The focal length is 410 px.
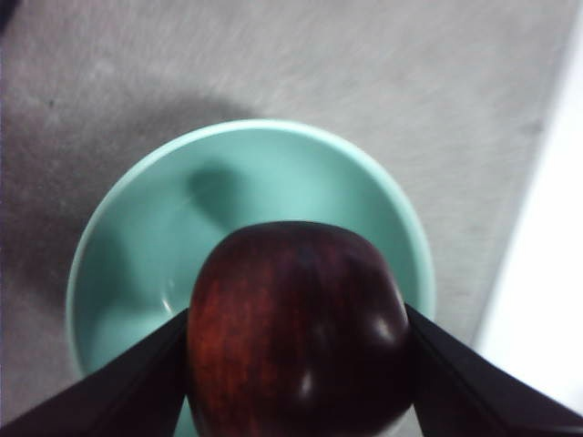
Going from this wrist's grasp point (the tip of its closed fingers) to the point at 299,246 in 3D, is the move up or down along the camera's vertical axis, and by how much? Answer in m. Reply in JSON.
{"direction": "up", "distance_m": 0.023}

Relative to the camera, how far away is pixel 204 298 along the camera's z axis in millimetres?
94

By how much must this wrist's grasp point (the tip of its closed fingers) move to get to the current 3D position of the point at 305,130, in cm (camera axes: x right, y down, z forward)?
(0.1, -6.0, 1.7)

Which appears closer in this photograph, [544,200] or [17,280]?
[17,280]

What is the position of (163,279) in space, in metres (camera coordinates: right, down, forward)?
(-0.055, 0.025, 0.168)

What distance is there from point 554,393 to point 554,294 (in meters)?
0.056

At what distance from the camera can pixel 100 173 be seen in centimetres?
17.4

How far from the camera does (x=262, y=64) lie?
0.193m

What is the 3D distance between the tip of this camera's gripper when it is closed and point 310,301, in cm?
4.0

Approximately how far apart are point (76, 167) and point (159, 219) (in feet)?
0.143

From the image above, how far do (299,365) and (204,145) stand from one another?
0.086m

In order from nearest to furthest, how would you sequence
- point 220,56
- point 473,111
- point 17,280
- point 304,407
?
1. point 304,407
2. point 17,280
3. point 220,56
4. point 473,111

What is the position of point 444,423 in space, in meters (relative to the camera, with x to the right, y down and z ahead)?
(0.032, 0.045, 0.090)

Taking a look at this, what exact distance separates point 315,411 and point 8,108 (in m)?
0.167

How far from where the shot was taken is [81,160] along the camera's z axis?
17.2 cm

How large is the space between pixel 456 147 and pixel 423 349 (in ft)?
0.492

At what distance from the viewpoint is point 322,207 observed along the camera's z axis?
175 millimetres

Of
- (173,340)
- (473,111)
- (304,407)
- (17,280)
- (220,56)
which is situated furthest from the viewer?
(473,111)

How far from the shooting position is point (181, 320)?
0.363 feet

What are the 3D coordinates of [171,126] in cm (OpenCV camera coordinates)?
(-5.5, -4.1, 18.2)

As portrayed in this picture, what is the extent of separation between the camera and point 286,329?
0.083 meters

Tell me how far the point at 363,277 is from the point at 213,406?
4.2 cm

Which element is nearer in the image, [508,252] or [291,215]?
[291,215]

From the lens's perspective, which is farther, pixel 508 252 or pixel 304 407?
pixel 508 252

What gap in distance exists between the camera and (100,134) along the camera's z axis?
0.571ft

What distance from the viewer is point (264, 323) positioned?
84 mm

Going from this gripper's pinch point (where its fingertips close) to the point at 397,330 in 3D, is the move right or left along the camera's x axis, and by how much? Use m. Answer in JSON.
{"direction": "right", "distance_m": 0.021}
